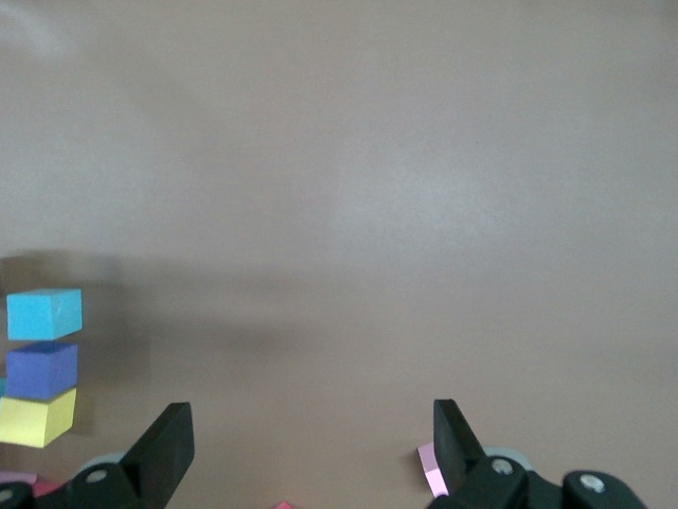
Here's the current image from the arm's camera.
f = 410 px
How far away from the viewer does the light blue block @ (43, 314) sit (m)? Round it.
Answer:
Approximately 0.53 m.
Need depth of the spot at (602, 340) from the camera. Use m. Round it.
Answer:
Approximately 0.58 m.
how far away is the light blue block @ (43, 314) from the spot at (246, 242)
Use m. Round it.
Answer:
Approximately 0.27 m.
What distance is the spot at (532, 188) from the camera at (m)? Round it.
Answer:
Approximately 0.57 m.
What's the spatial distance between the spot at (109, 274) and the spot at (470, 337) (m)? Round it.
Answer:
Approximately 0.53 m.
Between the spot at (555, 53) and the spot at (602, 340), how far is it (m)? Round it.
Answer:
Approximately 0.41 m.
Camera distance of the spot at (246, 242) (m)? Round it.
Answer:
Approximately 0.58 m.
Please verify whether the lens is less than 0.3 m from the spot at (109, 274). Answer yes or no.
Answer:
No.
